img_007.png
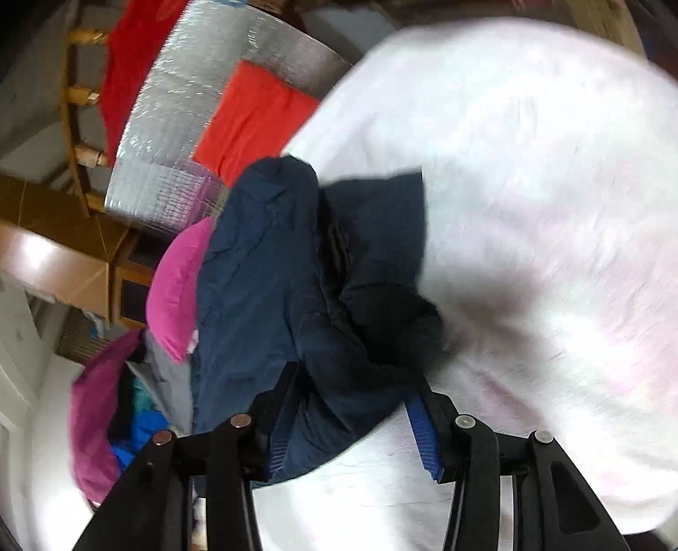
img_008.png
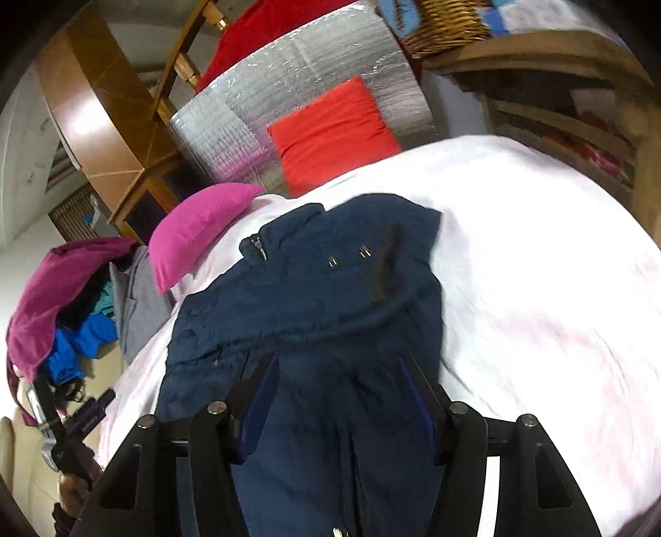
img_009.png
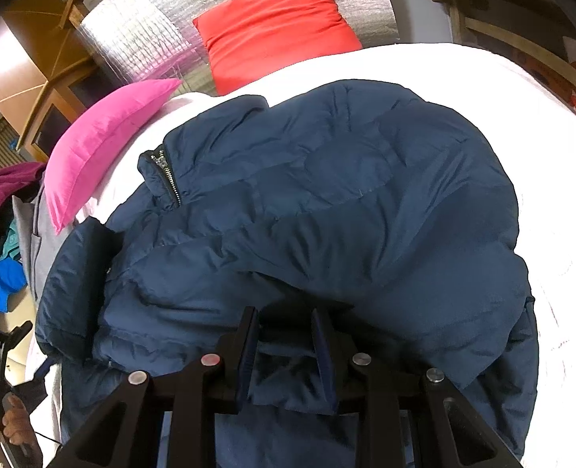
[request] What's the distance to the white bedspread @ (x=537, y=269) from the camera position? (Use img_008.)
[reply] 19.9 centimeters
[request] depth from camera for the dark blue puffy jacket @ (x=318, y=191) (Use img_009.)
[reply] 15.3 centimeters
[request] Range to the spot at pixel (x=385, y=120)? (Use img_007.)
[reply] 29.9 centimeters
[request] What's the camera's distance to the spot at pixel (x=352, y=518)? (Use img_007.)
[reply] 15.3 centimeters
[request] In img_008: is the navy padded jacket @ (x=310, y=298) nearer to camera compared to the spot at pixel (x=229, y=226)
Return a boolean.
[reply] True
